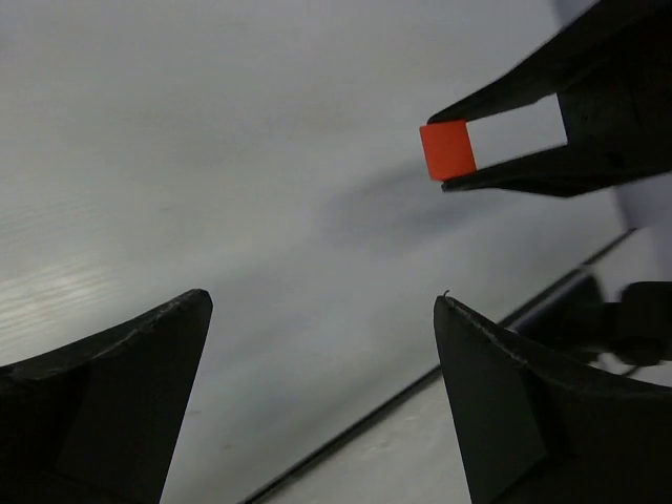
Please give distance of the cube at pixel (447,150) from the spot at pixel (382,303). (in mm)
approx. 232 millimetres

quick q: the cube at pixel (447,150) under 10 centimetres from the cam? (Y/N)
N

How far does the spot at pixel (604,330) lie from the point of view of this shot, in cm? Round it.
approx. 49 centimetres

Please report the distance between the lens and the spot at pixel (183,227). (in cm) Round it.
approx. 33 centimetres

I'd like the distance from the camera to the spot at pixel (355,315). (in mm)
approx. 402 millimetres

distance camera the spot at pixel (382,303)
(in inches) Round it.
approx. 17 inches

